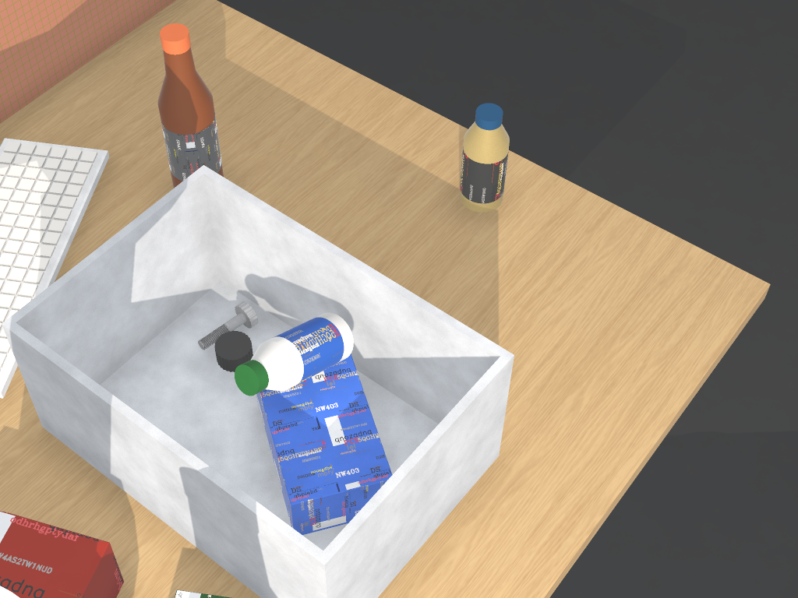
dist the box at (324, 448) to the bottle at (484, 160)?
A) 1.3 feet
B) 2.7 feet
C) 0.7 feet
A
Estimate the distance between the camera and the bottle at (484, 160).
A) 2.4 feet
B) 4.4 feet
B
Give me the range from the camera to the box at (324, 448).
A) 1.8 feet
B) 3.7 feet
B
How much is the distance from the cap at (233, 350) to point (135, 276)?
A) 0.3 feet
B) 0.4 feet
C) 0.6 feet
B
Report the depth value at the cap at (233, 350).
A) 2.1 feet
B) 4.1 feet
B
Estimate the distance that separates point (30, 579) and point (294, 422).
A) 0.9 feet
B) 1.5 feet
A
